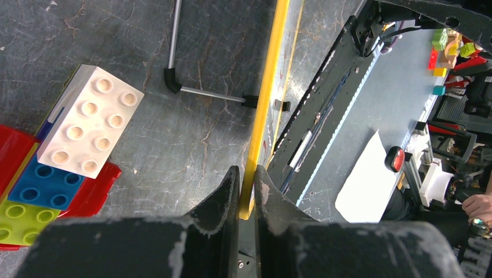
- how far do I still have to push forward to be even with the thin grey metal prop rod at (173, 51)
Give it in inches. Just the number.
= 5.6
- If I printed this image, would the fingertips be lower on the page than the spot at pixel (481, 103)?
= yes
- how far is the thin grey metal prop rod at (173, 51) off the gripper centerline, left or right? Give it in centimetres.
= left 7.2
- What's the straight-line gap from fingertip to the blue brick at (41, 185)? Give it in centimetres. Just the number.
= 12.9
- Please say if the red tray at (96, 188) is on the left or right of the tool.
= left
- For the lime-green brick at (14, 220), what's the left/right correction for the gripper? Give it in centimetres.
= left 14.8
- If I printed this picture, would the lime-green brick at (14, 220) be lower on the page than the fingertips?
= yes
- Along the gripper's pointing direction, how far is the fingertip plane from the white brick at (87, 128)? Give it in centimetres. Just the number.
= 2.0
